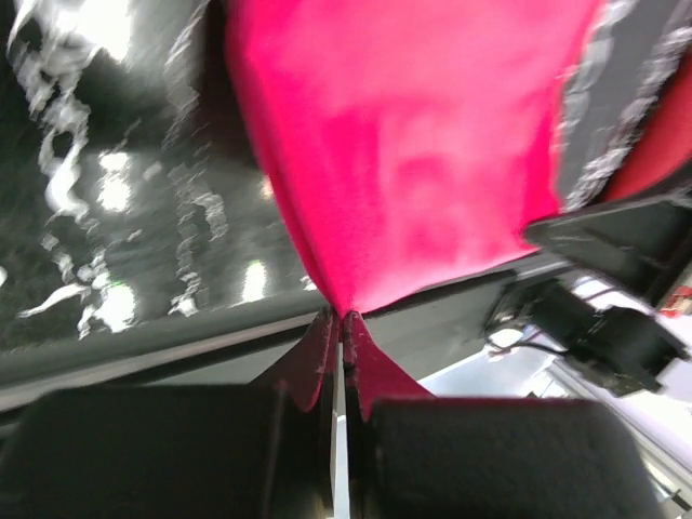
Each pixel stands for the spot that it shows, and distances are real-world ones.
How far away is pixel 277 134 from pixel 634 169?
46.0cm

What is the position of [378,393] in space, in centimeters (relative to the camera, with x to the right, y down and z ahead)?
(0.6, 2.3, 7.6)

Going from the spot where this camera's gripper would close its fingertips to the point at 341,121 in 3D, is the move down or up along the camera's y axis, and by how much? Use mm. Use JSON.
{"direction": "up", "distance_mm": 82}

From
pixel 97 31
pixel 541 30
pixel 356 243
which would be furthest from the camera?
pixel 541 30

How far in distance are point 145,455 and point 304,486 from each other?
32 millimetres

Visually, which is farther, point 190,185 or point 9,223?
point 190,185

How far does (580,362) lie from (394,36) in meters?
0.401

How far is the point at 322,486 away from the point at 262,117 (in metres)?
0.131

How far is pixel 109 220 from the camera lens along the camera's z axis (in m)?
0.171

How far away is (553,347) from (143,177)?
0.507 metres

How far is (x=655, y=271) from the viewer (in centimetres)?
24.9

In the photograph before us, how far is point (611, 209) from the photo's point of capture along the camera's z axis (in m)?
0.256

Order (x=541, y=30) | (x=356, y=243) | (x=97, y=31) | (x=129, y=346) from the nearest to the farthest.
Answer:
(x=97, y=31) → (x=356, y=243) → (x=129, y=346) → (x=541, y=30)

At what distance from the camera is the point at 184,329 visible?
22.8 centimetres

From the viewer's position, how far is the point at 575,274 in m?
0.563

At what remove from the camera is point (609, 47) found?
321 millimetres

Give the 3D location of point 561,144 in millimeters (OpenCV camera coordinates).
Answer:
(186, -104, 363)

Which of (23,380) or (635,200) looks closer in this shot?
(23,380)

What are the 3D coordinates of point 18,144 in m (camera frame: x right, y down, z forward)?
(-0.110, -0.040, 0.139)

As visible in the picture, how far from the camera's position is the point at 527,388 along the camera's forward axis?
2.713 ft

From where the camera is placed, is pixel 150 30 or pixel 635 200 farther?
pixel 635 200

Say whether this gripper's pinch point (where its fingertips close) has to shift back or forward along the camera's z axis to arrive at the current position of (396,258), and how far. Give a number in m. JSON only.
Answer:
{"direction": "forward", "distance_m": 0.056}

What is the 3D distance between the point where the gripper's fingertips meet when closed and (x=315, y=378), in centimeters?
6.6

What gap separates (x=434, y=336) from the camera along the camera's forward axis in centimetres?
42.4

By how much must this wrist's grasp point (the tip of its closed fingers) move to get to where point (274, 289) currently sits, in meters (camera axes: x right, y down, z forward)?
(-0.042, -0.004, 0.103)

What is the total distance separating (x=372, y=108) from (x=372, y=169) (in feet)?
0.092

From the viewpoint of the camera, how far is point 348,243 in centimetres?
17.7
